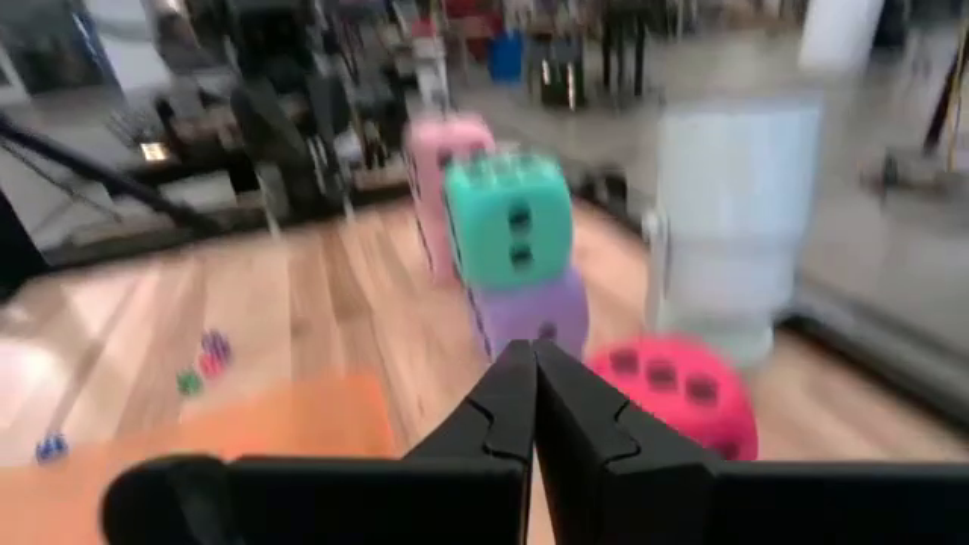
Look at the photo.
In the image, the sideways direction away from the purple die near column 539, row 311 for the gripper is left.
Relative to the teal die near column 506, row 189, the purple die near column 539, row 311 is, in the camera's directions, 27mm right, 83mm down and 43mm forward.
